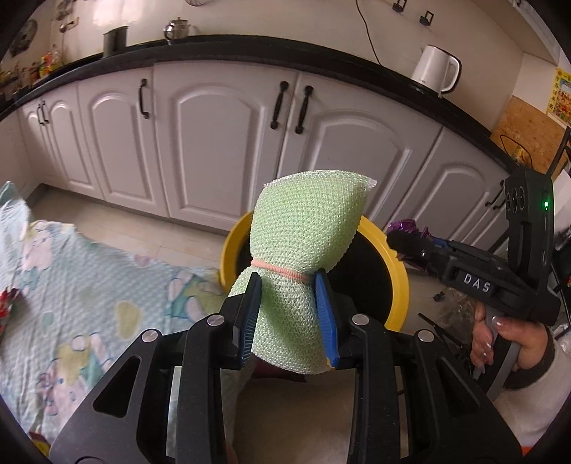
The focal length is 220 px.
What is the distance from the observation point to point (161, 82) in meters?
0.43

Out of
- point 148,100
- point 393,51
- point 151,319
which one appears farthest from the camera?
point 393,51

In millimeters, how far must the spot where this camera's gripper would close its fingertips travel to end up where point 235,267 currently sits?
151

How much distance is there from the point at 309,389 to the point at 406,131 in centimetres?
58.6

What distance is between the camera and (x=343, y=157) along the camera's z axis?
55.4 cm

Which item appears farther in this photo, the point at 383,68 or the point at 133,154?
the point at 383,68

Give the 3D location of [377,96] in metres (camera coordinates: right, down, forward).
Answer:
(0.216, -0.308, 0.419)

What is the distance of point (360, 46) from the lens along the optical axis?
0.69m

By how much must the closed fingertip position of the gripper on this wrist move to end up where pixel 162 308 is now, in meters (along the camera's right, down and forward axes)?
(-0.108, 0.037, 0.031)

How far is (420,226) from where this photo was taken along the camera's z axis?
2.259 feet

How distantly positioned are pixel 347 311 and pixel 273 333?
0.163 ft

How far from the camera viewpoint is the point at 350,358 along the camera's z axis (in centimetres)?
6.2

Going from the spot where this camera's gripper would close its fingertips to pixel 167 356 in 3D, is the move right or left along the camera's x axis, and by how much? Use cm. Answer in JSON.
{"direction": "left", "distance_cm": 4.1}

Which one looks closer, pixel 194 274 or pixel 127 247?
pixel 194 274

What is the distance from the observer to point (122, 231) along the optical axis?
82.4 cm

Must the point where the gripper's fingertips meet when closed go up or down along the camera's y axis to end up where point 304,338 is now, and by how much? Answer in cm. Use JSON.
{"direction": "down", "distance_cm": 2.3}

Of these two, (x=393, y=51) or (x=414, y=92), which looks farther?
(x=393, y=51)

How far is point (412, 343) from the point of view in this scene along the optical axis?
0.205ft

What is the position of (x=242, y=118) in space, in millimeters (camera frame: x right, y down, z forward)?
(-111, -277, 507)

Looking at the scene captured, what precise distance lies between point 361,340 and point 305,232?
0.211ft

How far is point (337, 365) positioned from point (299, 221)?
0.251 feet

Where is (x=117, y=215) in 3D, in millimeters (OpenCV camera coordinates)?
(-838, -60, 864)

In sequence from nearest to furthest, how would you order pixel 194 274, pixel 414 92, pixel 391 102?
pixel 194 274
pixel 414 92
pixel 391 102

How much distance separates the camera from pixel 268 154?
57.7 cm

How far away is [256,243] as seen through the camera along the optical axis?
0.442 feet

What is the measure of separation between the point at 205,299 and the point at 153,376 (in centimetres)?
14.2

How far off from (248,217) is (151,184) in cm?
59.6
